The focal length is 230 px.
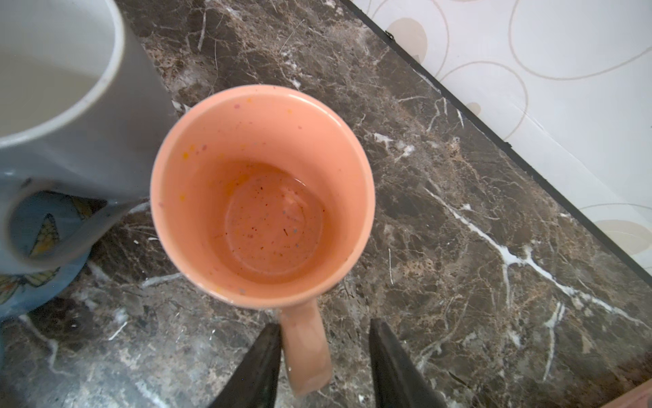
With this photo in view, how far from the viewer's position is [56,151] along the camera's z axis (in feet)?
0.262

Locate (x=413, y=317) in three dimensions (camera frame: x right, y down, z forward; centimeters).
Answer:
(7.2, 8.9, 18.8)

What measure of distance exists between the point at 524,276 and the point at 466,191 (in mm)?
92

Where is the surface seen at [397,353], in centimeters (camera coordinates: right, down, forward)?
(2.3, 4.6, 7.3)

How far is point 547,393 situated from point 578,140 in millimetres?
233

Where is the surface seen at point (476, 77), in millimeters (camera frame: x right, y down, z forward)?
(172, -133, 260)

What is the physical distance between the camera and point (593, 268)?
0.238 m

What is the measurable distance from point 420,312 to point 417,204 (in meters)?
0.088

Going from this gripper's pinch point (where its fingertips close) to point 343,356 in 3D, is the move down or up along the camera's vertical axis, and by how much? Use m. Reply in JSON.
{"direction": "down", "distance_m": 0.057}

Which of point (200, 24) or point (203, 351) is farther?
point (200, 24)

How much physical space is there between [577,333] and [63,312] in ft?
1.361

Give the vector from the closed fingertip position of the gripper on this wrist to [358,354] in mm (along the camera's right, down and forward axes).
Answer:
(26, 58, 78)

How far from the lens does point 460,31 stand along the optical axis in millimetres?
241

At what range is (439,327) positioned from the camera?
7.48 inches

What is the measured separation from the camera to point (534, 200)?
0.800ft

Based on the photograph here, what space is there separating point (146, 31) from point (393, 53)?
240mm

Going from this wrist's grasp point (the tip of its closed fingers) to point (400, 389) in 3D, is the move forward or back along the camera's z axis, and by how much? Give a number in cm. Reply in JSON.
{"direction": "back", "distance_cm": 3.3}

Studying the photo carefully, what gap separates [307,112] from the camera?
0.103m

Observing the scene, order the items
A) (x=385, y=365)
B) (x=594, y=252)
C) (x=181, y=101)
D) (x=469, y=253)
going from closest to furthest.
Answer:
(x=385, y=365) → (x=181, y=101) → (x=469, y=253) → (x=594, y=252)

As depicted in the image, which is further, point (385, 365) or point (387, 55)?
point (387, 55)

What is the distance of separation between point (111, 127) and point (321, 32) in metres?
0.221

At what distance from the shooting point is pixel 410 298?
7.52 inches

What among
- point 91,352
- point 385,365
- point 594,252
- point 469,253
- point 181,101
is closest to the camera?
point 385,365

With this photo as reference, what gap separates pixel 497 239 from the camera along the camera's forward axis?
0.730 ft

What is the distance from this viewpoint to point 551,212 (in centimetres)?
24.5

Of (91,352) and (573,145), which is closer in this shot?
(91,352)

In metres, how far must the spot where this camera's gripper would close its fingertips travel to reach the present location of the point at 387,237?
0.121
